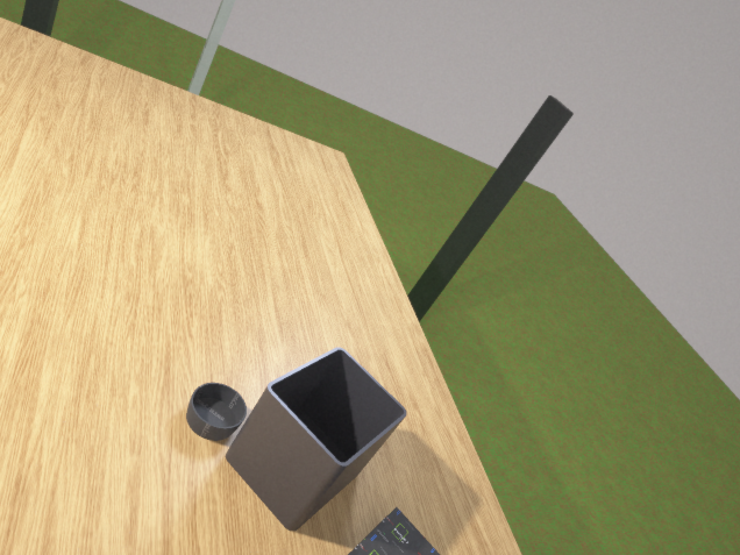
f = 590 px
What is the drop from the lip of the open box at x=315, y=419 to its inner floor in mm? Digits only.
115
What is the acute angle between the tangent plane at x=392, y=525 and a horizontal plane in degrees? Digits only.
0
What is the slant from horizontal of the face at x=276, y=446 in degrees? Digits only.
90
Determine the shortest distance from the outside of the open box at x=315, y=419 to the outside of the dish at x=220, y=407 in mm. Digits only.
10
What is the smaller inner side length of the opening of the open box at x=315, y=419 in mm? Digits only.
108
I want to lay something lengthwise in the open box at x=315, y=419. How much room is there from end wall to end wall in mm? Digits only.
132
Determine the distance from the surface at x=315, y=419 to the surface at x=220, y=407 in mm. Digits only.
125
